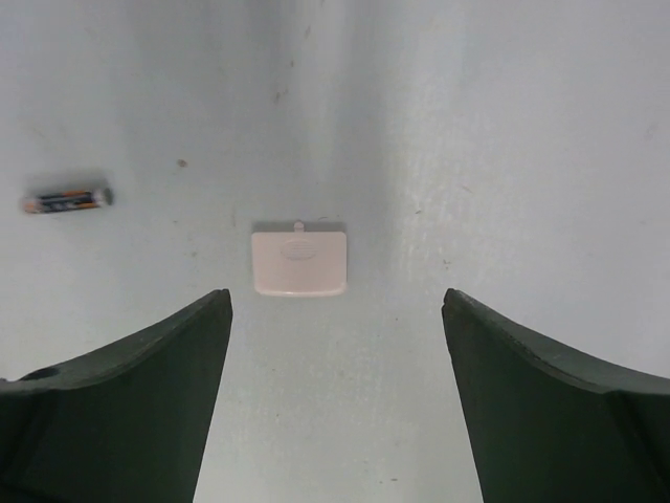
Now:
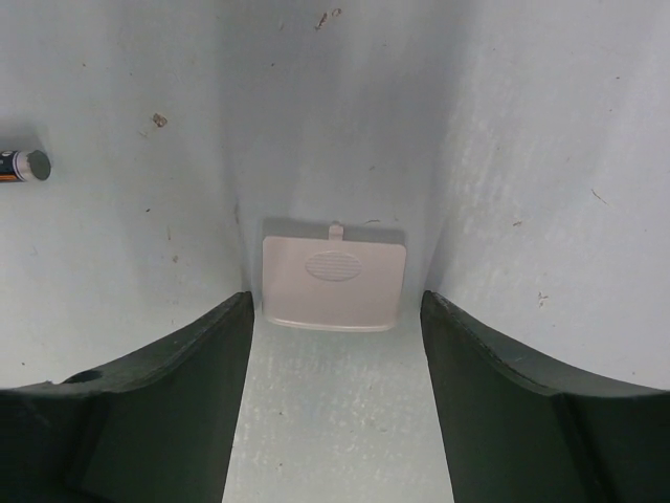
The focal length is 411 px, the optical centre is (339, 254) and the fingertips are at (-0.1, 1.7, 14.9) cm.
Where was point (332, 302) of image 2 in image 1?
[301, 276]
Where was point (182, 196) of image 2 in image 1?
[197, 211]
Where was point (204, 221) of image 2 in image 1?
[212, 226]
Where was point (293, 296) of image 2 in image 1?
[274, 273]
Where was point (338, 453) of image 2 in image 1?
[320, 401]
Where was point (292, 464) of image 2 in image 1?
[286, 414]
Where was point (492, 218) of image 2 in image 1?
[401, 209]
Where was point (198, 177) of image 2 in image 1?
[207, 198]
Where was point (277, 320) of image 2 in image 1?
[264, 291]
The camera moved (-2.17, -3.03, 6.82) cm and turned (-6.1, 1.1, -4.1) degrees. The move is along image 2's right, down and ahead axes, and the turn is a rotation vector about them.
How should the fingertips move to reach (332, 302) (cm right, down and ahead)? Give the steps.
In image 1: (301, 276)
Lens distortion: small
Without the rotation = (301, 276) rotated by (6.1, -1.1, 4.1) degrees = (293, 229)
Parallax in y = 229 - 302 = -73 px
Pixels from centre = 229 - 254 = -25 px
Depth = (focal length · move down - pixels from centre · move ahead) / parallax = (411 · (-3.03) - (-25) · 6.82) / (-73) = (-1245.33 - (-170.5)) / (-73) = -1074.83 / (-73) = 14.7 cm
Right of the camera = (x - centre x) · depth / focal length = (332 - 339) · 14.7 / 411 = -0.3 cm
Down from the camera = (y - centre y) · depth / focal length = (302 - 254) · 14.7 / 411 = 1.7 cm
Offset = (right, down, depth) - fingertips = (-0.3, 1.7, 14.7) - (-0.1, 1.7, 14.9) = (-0.2, 0.0, -0.2) cm
Between the fingers? yes
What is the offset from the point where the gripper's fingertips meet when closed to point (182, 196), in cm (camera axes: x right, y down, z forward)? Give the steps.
In image 1: (197, 211)
Lens distortion: small
Without the rotation = (197, 211) rotated by (6.1, -1.1, 4.1) degrees = (191, 155)
Parallax in y = 155 - 196 = -41 px
Pixels from centre = 155 - 254 = -99 px
Depth = (focal length · move down - pixels from centre · move ahead) / parallax = (411 · (-3.03) - (-99) · 6.82) / (-41) = (-1245.33 - (-675.18)) / (-41) = -570.15 / (-41) = 13.9 cm
Right of the camera = (x - centre x) · depth / focal length = (182 - 339) · 13.9 / 411 = -5.3 cm
Down from the camera = (y - centre y) · depth / focal length = (196 - 254) · 13.9 / 411 = -2.0 cm
Offset = (right, down, depth) - fingertips = (-5.3, -2.0, 13.9) - (-0.1, 1.7, 14.9) = (-5.2, -3.7, -1.0) cm
Between the fingers? no
